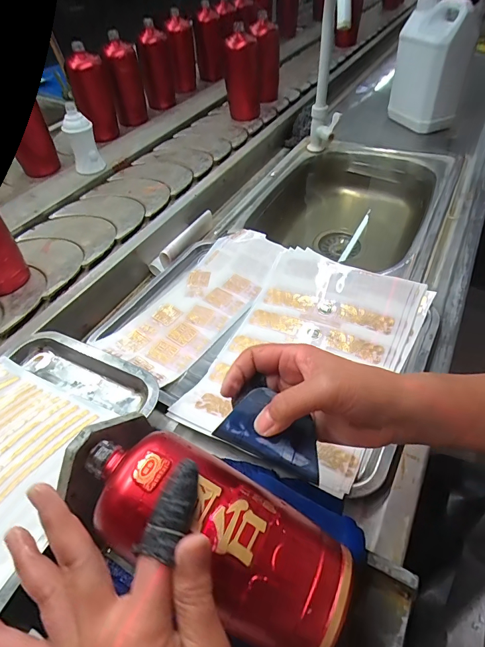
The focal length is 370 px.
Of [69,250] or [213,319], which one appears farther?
[69,250]

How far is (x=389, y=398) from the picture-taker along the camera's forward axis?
0.822 ft

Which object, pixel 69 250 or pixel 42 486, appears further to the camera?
pixel 69 250

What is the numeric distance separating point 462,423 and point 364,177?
73.9cm

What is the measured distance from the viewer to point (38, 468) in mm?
338

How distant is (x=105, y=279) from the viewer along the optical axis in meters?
0.596

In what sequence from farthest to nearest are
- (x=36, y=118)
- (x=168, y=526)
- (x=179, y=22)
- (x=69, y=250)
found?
1. (x=179, y=22)
2. (x=36, y=118)
3. (x=69, y=250)
4. (x=168, y=526)

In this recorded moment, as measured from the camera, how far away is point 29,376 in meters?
0.414

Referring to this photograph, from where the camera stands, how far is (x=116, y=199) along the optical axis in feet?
2.396

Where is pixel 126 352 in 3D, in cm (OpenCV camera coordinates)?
(-14.6, 3.7, 47.0)

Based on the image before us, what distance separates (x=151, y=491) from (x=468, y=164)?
0.800 m

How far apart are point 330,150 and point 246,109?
26.6 centimetres

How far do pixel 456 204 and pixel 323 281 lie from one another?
0.305 metres

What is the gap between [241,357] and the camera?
11.72 inches

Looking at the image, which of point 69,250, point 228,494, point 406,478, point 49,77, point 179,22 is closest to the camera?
point 228,494

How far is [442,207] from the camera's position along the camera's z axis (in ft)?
2.083

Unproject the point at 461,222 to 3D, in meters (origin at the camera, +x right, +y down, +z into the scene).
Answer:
(0.359, -0.166, 0.609)

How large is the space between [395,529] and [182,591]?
21.0cm

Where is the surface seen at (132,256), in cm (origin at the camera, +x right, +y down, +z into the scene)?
(-18.4, -11.2, 61.9)

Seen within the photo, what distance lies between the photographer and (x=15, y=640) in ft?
0.660

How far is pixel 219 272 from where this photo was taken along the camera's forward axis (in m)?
0.577

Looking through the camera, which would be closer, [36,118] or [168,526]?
[168,526]

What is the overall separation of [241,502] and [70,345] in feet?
0.938
